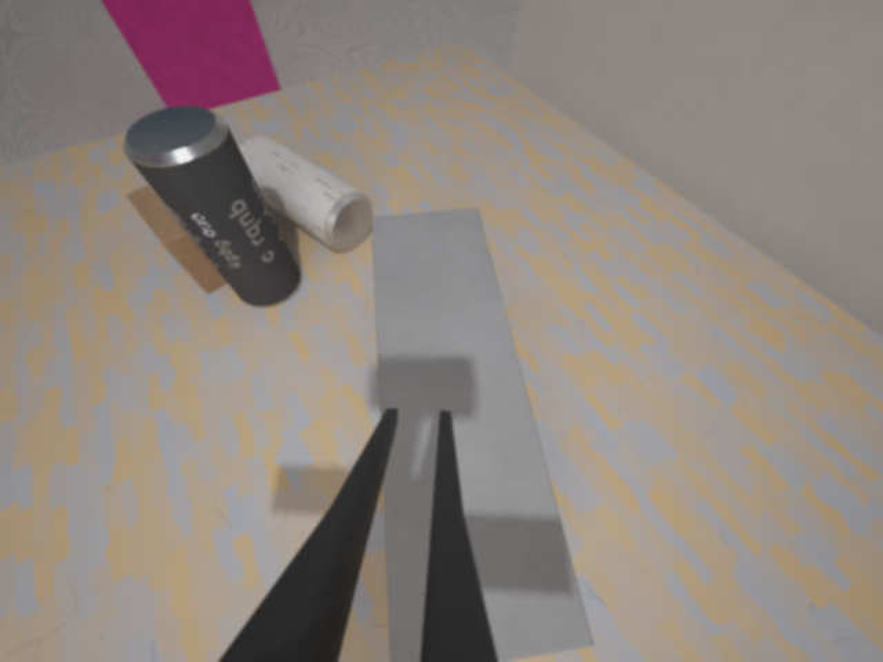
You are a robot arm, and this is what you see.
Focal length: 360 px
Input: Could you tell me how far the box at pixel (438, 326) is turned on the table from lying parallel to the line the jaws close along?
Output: 80°
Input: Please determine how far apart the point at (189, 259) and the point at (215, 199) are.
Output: 4 in
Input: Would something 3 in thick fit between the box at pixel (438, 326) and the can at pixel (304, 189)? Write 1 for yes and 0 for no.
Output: 0
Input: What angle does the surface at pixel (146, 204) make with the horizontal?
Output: 0°
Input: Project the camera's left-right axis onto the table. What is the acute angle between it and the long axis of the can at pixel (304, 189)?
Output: 39°
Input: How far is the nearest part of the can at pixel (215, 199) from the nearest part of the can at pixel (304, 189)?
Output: 1 in
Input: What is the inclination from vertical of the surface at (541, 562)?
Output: 90°
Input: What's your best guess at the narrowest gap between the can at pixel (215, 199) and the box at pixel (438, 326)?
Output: 3 in
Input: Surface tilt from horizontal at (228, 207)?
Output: 90°
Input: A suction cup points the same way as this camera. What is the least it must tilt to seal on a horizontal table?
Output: 31°
